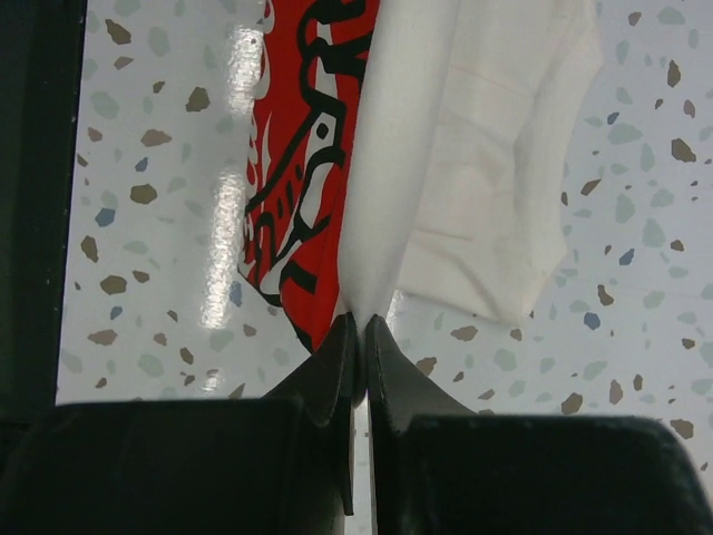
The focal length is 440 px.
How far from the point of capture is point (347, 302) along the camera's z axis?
14.5cm

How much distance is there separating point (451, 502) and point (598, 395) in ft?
1.269

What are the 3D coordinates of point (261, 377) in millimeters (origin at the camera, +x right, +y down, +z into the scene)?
(-80, 79, 337)

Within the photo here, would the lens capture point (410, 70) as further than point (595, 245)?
No

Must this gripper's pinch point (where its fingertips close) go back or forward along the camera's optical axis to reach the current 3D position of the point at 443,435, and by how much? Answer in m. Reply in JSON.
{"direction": "back", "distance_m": 0.116}

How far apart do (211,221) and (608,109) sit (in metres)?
0.311

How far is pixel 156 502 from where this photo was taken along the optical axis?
0.097 ft

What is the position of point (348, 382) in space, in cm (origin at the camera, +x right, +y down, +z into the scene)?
(-0.4, 2.3, 9.2)

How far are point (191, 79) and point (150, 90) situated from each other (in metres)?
0.029

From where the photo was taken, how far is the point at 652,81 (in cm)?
33.0

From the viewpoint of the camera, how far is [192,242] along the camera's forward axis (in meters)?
0.321

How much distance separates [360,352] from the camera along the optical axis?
0.129 m

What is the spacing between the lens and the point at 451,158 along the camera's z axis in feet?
1.073

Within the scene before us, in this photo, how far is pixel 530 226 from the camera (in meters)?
0.337

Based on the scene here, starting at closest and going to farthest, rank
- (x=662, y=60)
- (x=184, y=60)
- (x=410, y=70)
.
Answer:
(x=410, y=70)
(x=184, y=60)
(x=662, y=60)

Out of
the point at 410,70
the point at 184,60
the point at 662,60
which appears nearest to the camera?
the point at 410,70

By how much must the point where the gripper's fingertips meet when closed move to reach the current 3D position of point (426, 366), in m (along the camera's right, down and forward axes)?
(0.049, 0.054, 0.196)

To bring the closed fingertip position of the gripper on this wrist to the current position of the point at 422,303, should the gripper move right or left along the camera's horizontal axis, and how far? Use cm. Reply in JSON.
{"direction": "right", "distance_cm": 4.6}

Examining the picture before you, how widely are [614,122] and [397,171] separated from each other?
0.891ft

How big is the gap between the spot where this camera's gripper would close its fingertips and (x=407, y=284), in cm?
19.0

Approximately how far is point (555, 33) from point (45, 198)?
389 mm

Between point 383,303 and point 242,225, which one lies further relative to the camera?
point 242,225

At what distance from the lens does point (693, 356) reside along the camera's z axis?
360 millimetres

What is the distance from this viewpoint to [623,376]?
0.358 metres

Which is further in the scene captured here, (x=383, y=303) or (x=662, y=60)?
(x=662, y=60)

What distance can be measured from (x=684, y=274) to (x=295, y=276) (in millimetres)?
332

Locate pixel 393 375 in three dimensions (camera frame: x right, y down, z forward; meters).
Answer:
(0.006, 0.021, 0.093)
